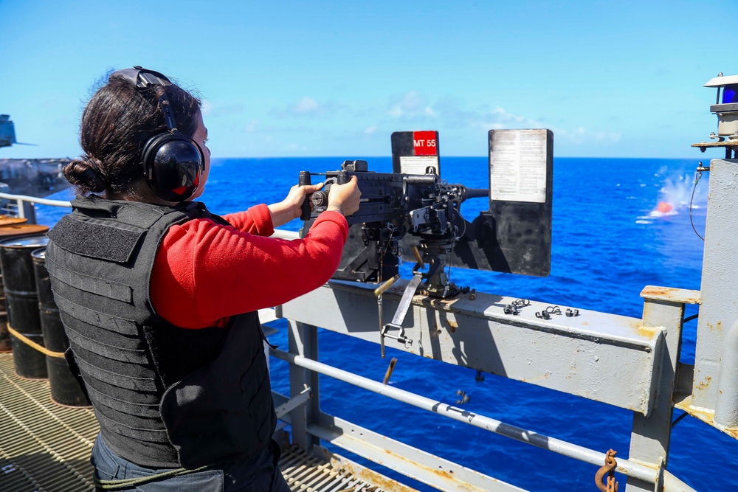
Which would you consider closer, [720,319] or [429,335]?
[720,319]

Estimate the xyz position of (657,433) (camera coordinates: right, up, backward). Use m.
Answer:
(1.50, -0.98, -2.71)

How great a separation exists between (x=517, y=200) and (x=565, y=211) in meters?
46.2

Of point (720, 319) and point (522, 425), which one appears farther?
point (522, 425)

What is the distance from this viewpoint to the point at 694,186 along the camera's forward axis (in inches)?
100

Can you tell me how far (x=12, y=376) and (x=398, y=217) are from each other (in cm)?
446

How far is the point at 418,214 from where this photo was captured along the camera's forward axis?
3188mm

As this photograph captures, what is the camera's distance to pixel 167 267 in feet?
4.55

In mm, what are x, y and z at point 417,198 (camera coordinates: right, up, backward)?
(316, 314, -3404)

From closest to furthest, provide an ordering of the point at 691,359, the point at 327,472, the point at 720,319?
the point at 720,319, the point at 327,472, the point at 691,359

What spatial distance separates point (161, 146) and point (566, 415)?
10.1m

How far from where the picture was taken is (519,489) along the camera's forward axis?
3.24 metres

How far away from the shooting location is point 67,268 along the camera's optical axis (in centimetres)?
159

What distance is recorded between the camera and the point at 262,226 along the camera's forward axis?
8.32 feet

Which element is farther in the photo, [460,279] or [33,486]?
[460,279]

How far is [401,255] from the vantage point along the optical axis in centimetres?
335

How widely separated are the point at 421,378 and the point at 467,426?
2.19 meters

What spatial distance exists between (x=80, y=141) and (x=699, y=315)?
107 inches

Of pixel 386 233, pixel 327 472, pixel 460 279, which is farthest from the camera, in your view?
pixel 460 279

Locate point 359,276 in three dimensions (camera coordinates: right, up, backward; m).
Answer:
(-0.06, -0.20, -3.40)

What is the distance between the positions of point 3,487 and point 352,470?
7.72 ft

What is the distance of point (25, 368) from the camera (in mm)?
5117

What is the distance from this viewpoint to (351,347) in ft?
45.3
